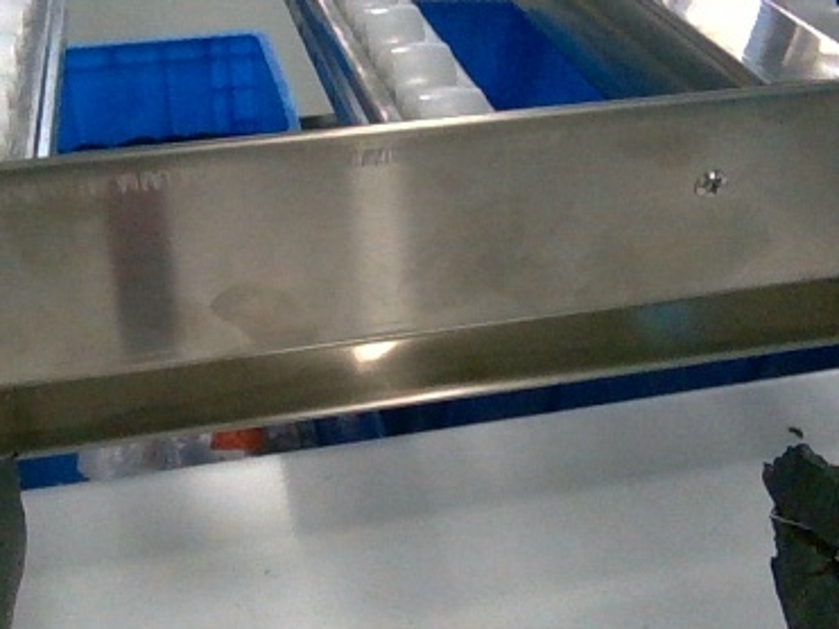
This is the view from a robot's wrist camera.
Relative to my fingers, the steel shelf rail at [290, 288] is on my left.
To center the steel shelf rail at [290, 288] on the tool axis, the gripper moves 1.3 cm left and 4.5 cm down.
